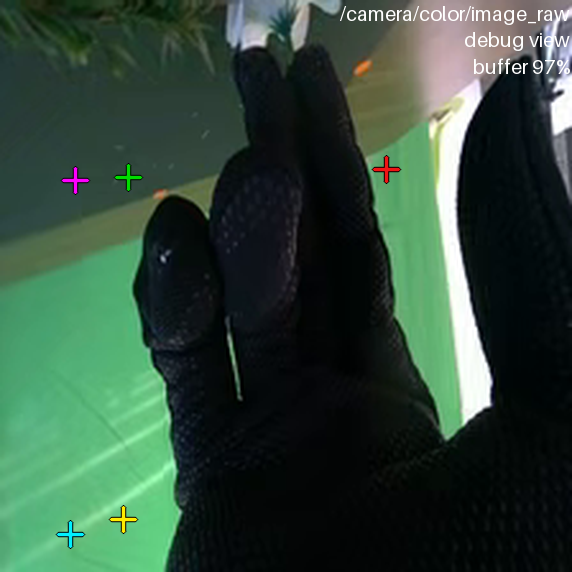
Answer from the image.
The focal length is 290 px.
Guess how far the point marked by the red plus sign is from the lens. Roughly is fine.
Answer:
around 973 mm
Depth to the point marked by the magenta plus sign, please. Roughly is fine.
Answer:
around 199 mm
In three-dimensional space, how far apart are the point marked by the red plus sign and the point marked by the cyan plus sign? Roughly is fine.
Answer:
around 1059 mm
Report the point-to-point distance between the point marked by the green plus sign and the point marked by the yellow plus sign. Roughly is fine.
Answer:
around 693 mm
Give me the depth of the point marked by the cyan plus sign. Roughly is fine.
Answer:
around 683 mm
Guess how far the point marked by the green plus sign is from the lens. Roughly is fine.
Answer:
around 226 mm
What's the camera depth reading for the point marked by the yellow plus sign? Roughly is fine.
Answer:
around 724 mm
